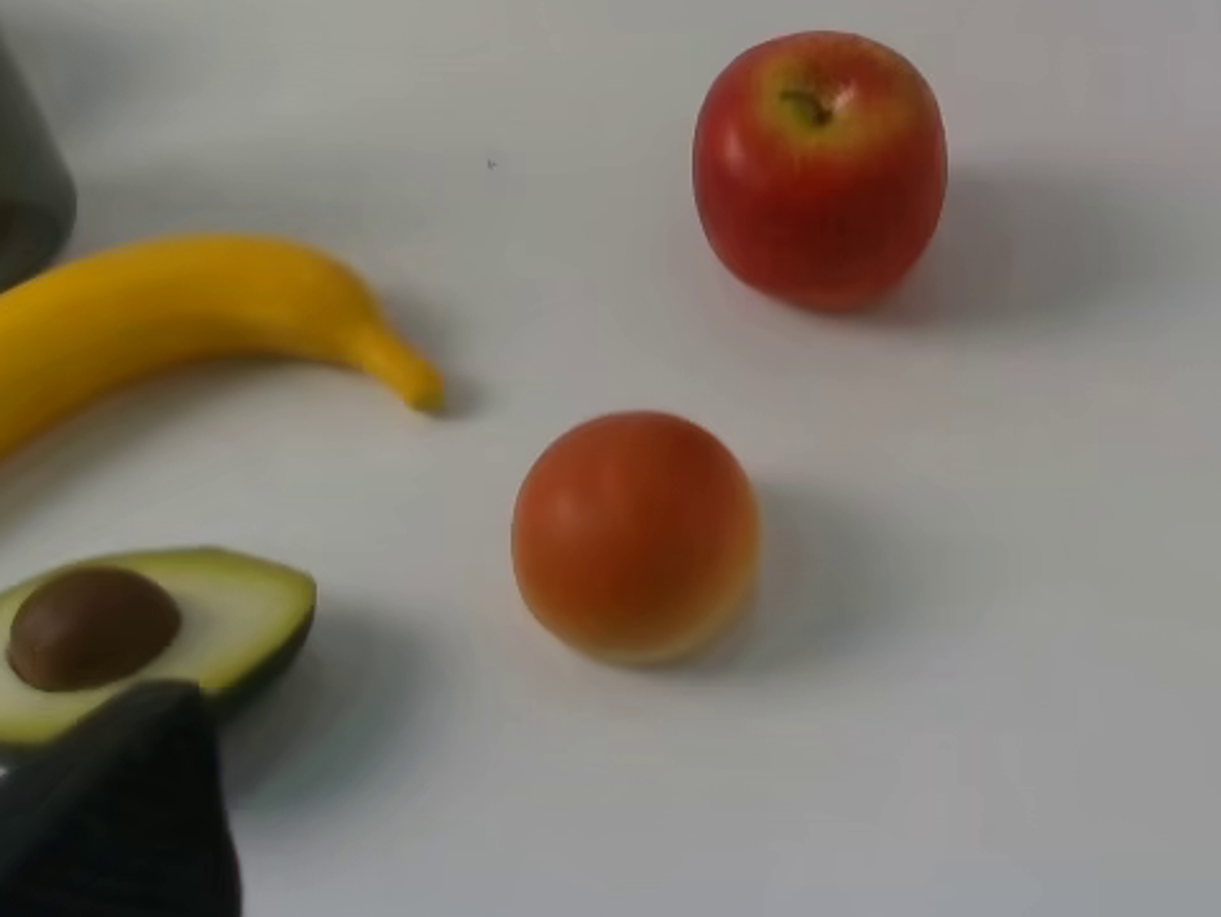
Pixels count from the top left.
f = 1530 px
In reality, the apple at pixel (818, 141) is 0.08 meters wide.
